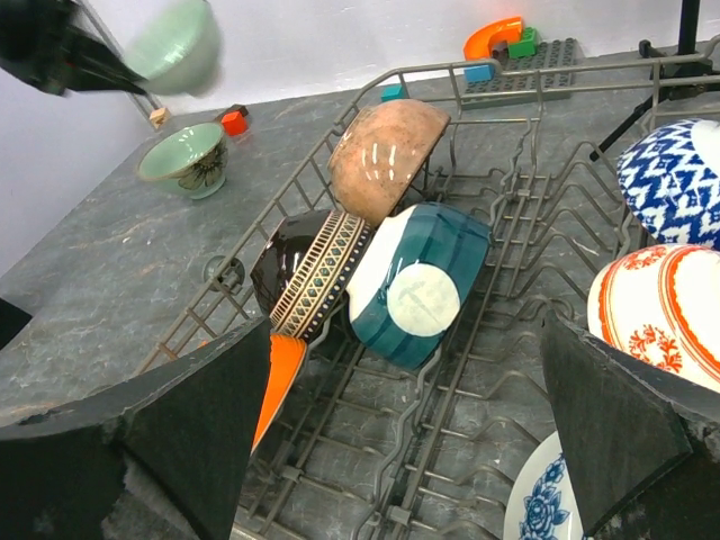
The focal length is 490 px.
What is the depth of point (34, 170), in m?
0.753
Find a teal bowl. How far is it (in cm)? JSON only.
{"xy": [182, 163], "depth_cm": 61.0}
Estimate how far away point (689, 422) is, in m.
0.072
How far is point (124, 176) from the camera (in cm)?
76.2
